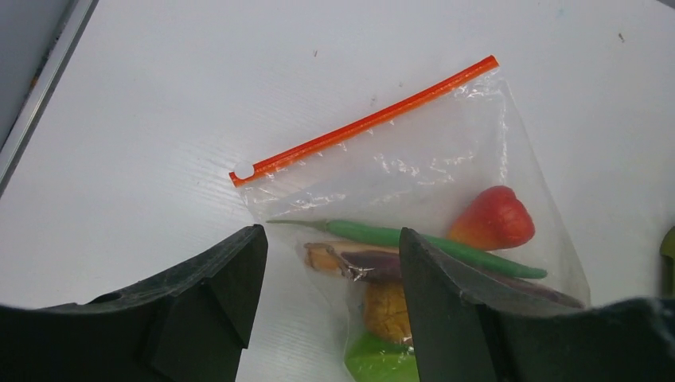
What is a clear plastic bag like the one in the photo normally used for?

Storing food or small items

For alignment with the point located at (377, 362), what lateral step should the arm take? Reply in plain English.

Something like 3.2 centimetres to the right.

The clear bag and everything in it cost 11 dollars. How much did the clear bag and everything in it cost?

11 dollars

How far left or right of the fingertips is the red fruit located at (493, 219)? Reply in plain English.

About 13.7 centimetres to the right.

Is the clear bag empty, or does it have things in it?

The clear bag has several things in it.

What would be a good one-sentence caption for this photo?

A clear zip bag holding colourful food-like items lies on a white surface in front of a black gripper.

